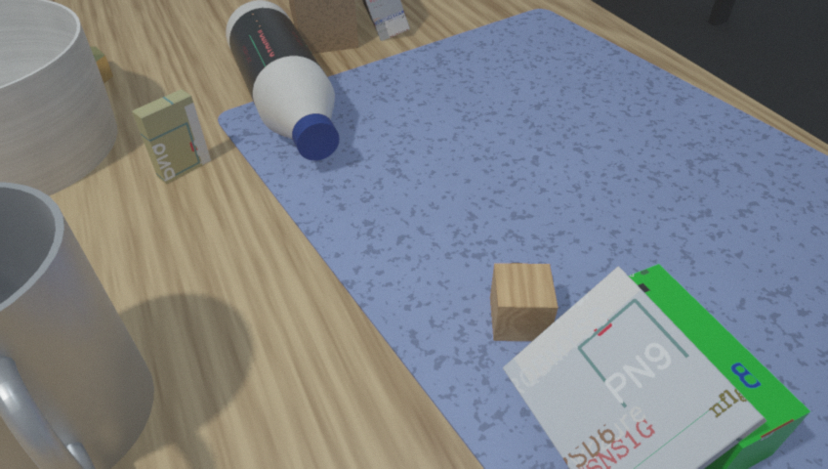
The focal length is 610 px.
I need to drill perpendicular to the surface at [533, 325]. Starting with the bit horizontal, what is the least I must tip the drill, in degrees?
0

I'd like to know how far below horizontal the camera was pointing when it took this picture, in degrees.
44

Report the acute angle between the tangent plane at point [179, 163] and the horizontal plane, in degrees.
90

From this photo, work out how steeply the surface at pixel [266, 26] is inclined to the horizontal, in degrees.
3

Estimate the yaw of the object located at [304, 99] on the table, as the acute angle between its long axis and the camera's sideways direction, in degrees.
67

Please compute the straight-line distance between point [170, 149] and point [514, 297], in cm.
26.0

